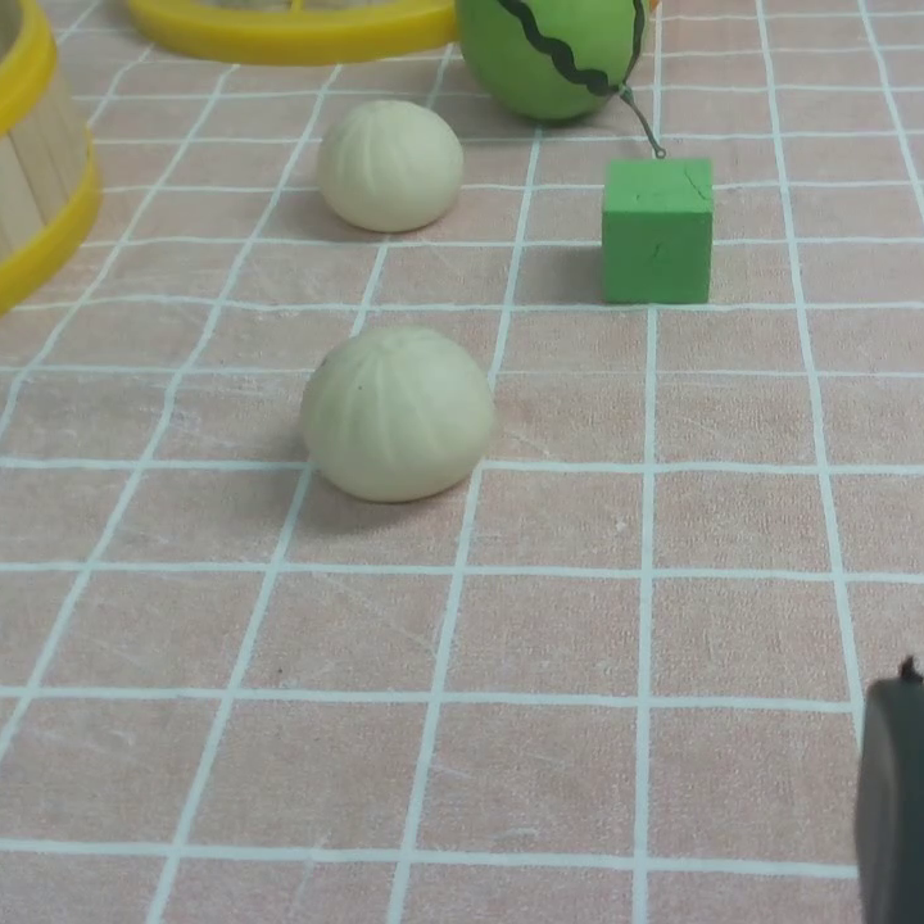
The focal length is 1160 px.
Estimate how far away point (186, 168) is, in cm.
48.7
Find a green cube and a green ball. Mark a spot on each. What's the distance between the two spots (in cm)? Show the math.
Green cube: pixel (660, 190), depth: about 38.5 cm
Green ball: pixel (552, 49), depth: about 45.0 cm
Offset in the image plane: about 7.9 cm
Depth offset = 45.0 - 38.5 = 6.5 cm
Straight-line distance = sqrt(offset in the image plane^2 + depth offset^2) = sqrt(7.9^2 + 6.5^2) = 10.2 cm
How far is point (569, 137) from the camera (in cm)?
49.2
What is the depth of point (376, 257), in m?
0.430
